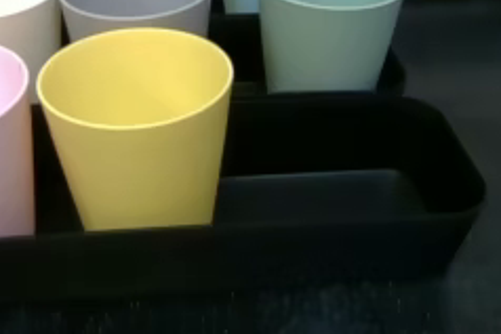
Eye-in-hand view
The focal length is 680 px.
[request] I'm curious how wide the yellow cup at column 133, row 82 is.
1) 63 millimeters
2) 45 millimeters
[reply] 1)
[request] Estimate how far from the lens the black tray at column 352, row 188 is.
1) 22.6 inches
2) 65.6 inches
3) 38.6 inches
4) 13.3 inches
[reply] 4)
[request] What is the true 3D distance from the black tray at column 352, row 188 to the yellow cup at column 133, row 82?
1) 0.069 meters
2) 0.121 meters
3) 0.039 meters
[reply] 2)
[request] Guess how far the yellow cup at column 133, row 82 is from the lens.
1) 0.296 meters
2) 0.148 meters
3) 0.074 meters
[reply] 1)
